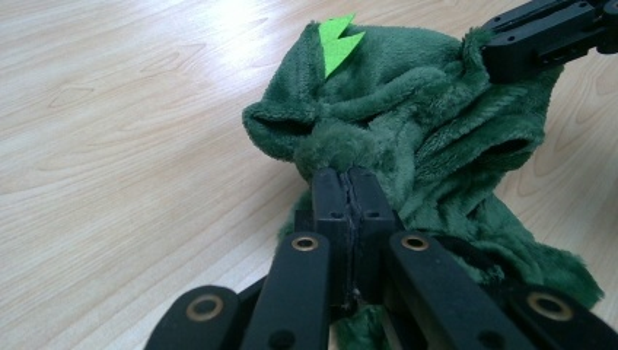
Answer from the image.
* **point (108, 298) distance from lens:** 169 millimetres.
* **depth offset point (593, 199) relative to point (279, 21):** -77 millimetres.
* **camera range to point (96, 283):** 172 millimetres.
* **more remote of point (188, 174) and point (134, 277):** Point (188, 174).
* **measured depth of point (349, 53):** 155 millimetres.
